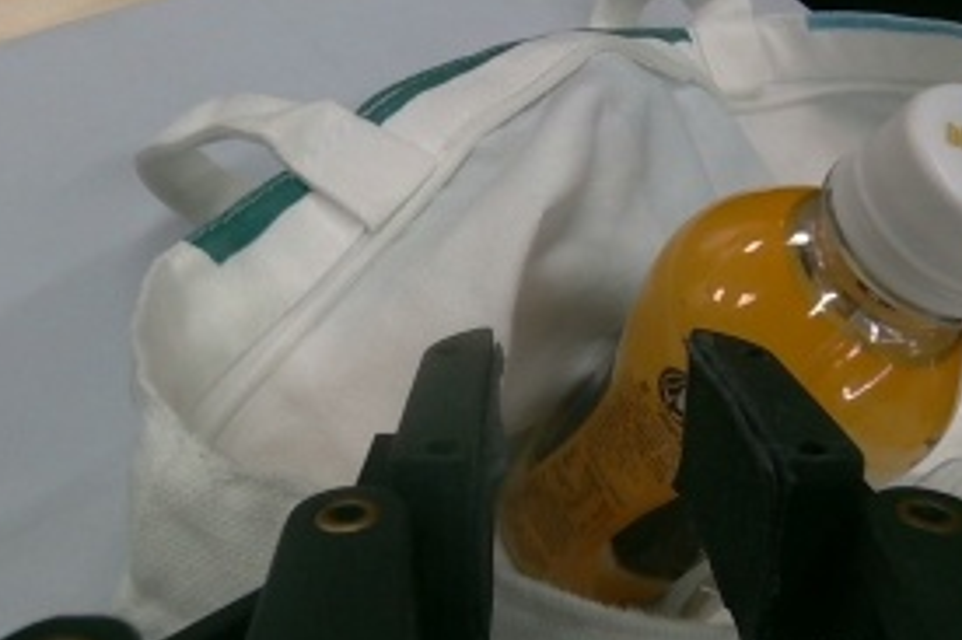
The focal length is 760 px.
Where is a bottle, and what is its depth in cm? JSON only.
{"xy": [848, 267], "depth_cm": 11.0}
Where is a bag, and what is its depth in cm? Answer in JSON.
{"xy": [474, 204], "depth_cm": 17.1}
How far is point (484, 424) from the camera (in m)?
0.084
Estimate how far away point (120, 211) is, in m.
0.248
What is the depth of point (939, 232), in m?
0.098
